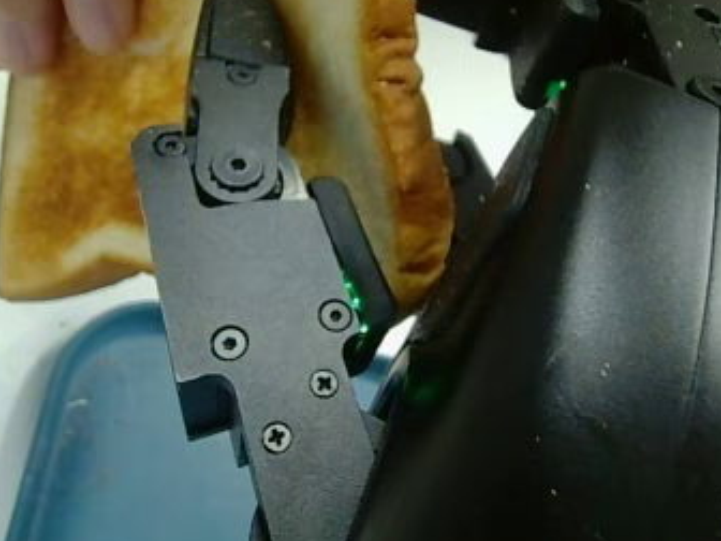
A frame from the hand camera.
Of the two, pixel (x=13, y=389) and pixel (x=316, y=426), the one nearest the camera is pixel (x=316, y=426).
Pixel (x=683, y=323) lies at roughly 2.4 inches from the camera.
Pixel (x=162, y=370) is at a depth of 9.5 inches.
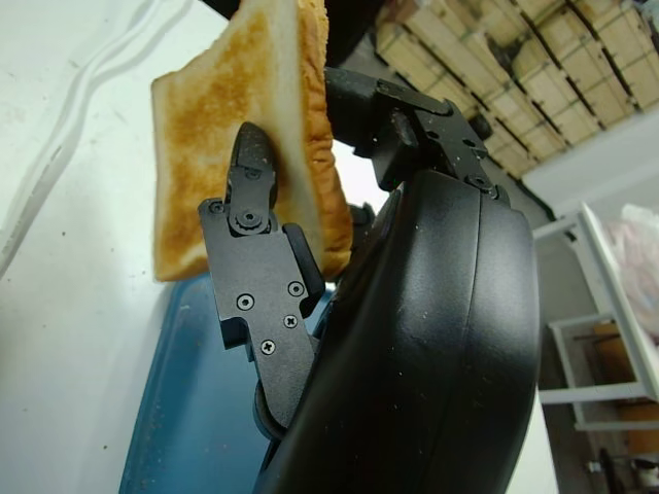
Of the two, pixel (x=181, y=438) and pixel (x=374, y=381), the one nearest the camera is pixel (x=374, y=381).
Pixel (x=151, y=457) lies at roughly 6.5 inches from the camera.
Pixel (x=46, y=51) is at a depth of 8.8 inches.
